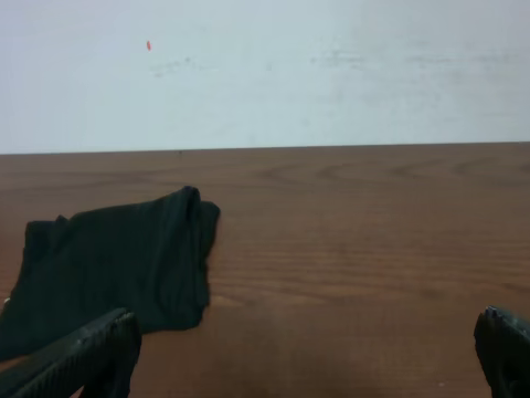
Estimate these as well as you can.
How much left-right adjustment before the fingers are lined up with the fabric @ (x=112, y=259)? left: 18.3 centimeters
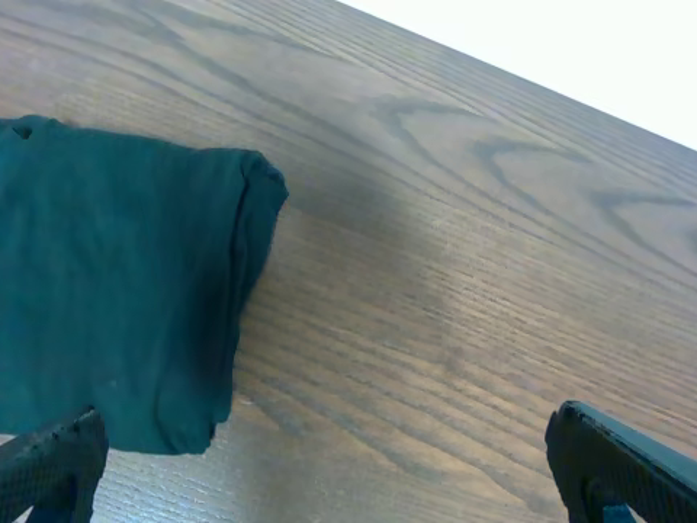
How much left-right adjustment before the fingers are lined up with the fabric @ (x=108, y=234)? left: 12.6 centimeters
